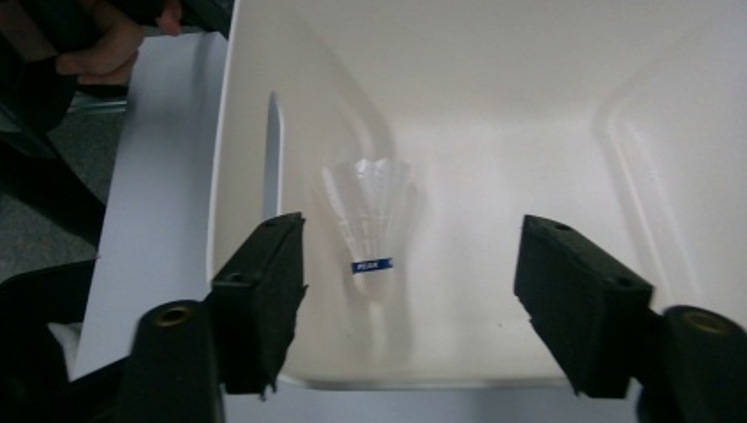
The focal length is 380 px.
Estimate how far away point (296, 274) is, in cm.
9.3
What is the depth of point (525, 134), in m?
0.282
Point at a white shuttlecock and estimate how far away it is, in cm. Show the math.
Pixel: (367, 182)
Edges: (366, 159), (366, 272)
Size in pixels = 272 - 159 = 113 px
Real size: about 6.8 cm
Depth = focal length * real size / size in pixels = 380 * 6.8 / 113 = 22.9 cm
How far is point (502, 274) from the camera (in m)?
0.245
